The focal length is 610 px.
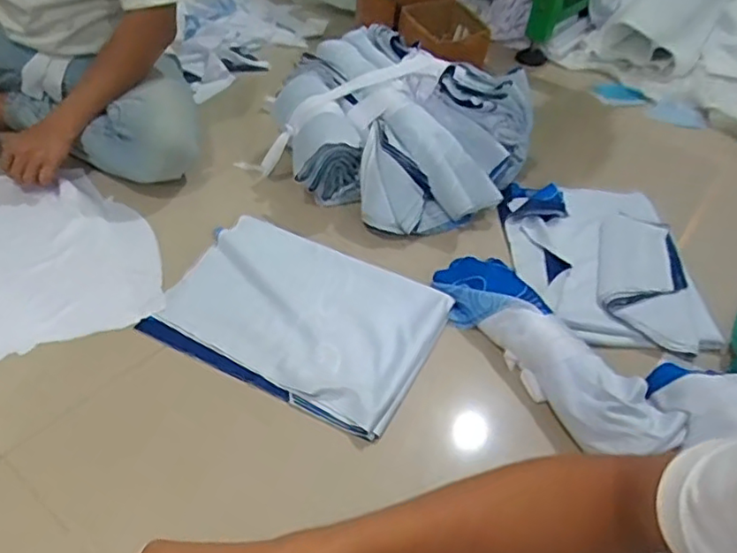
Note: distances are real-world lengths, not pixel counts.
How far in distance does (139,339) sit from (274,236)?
300mm

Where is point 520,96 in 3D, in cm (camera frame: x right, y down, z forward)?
(27.6, -32.7, 114.6)

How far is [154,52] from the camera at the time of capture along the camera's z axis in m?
1.113

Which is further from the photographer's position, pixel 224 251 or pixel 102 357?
pixel 224 251

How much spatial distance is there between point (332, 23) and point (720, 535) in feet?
6.305

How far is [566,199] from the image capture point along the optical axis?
120.0 cm

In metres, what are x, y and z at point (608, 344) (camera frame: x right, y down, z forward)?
(0.363, 0.104, 0.949)

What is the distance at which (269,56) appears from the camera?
1.664 metres

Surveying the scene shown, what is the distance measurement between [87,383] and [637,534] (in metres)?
0.696

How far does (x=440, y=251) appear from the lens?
3.535 feet

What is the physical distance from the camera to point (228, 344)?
85.9 cm

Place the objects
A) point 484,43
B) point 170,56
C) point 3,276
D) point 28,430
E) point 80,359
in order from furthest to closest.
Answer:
point 484,43 > point 170,56 > point 3,276 > point 80,359 > point 28,430

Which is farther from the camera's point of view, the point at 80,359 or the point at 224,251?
the point at 224,251

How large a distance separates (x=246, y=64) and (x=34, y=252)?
2.778 feet

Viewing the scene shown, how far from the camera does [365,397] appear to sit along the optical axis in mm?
810

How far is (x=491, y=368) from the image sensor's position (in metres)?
0.900

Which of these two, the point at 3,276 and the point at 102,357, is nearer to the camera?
the point at 102,357

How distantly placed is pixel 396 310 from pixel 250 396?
25.4 cm

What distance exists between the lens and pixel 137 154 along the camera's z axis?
1.097 m

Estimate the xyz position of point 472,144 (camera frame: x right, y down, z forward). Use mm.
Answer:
(191, -244, 1157)

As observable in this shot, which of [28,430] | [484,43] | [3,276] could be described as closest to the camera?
[28,430]

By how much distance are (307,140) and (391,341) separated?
17.29 inches

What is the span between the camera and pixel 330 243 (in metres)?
1.083
